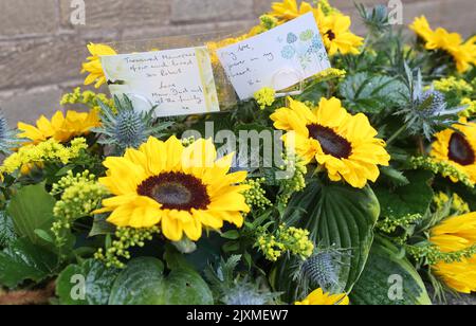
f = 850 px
Q1. How far from the camera would you say the large green hosta leaf at pixel [337, 222] is in centimetres?
A1. 77.0 centimeters

Q2. What's the camera's distance to the handwritten card at pixel [165, 80] in centimetres?
A2. 78.4 centimeters

Q3. How far does the camera sit from the yellow goldenrod sprig at pixel [74, 201] in centimetres?
A3. 65.4 centimeters

Q4. Depth of the sunflower at pixel [174, 188] from the viewer in centimetres?
A4. 67.5 centimeters

Q5. Say the depth of the dark brown sunflower center at pixel [176, 192]. Give it in centimetres.
A5. 67.2 centimeters

Q6. Along the viewing direction, how far away is point [115, 181] in centimetres?
A6. 64.5 centimeters

Q7. the camera and point [349, 212] less than 100 centimeters apart? Yes or no?
A7. Yes

Q8. Please give distance of the handwritten card at pixel [165, 80] from the yellow goldenrod sprig at pixel [74, 201]. Give it in centimetres.
A8. 17.7 centimeters

